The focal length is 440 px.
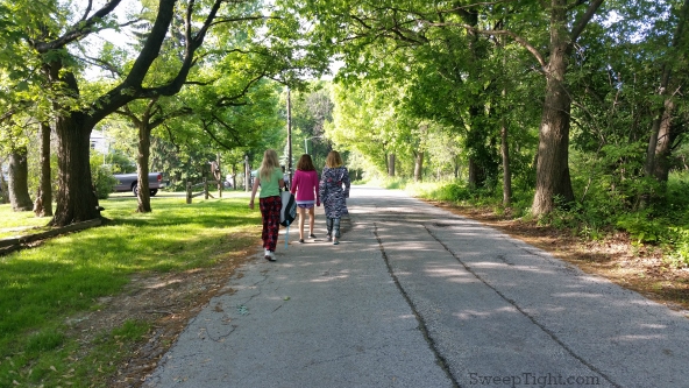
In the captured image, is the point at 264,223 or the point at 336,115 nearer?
the point at 264,223

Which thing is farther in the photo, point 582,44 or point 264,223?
point 582,44

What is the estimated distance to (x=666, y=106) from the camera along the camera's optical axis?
8.54m

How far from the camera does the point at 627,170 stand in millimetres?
8908

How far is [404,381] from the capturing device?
3076mm

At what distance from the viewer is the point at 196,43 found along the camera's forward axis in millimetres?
11752

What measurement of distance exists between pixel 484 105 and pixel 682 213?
9428mm

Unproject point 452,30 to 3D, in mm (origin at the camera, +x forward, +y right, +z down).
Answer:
(13548, 3329, -5043)

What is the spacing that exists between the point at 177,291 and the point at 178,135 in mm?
12499

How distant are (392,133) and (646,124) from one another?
66.4ft

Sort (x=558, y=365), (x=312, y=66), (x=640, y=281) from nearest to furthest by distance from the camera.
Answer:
(x=558, y=365) < (x=640, y=281) < (x=312, y=66)

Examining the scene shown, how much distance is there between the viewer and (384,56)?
15.9 meters

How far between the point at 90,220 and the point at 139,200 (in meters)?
4.59

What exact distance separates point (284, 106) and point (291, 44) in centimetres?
4993

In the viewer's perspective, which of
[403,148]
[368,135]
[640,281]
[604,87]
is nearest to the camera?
[640,281]

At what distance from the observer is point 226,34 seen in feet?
47.0

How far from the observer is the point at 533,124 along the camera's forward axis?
13410 mm

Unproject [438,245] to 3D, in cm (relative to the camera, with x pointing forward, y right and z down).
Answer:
(822, 176, 96)

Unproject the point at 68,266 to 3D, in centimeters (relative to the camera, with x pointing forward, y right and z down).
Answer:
(698, -442, 115)

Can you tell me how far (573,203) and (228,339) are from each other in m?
8.72

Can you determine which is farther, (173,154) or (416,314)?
(173,154)

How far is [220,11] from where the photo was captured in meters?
14.0

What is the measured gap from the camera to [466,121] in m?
18.3
